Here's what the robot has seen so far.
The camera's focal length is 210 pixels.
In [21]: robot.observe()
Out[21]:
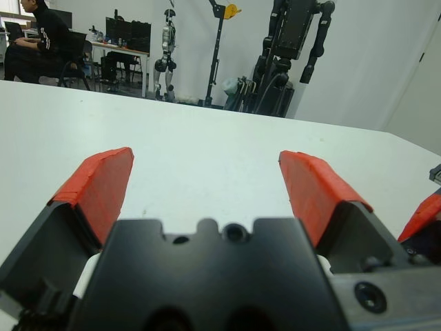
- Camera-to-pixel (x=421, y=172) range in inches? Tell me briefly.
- Depth: 21.3 inches.
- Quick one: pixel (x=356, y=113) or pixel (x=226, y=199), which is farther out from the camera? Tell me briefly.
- Pixel (x=356, y=113), I'd say.
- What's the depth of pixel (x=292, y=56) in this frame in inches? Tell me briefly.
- Close to 80.9 inches.
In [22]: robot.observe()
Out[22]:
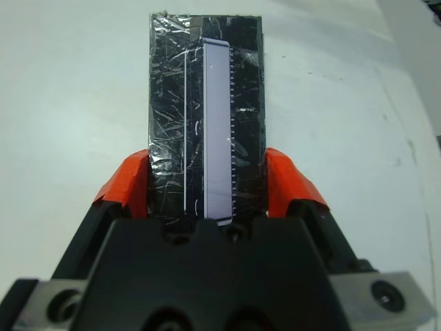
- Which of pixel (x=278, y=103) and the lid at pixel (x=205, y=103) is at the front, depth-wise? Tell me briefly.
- The lid at pixel (x=205, y=103) is in front.
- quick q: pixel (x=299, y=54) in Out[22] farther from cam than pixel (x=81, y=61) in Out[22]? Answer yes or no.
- yes
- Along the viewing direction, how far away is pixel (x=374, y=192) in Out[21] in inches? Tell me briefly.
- I'd say 14.5 inches.
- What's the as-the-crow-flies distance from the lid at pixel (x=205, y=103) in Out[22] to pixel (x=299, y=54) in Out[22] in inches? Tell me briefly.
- My estimate is 7.1 inches.
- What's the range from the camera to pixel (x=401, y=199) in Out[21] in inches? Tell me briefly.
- 14.6 inches or so.
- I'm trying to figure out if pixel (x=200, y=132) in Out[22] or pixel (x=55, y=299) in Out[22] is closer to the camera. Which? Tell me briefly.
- It looks like pixel (x=55, y=299) in Out[22] is nearer.
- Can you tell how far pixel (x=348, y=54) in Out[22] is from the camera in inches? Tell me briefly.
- Approximately 9.8 inches.
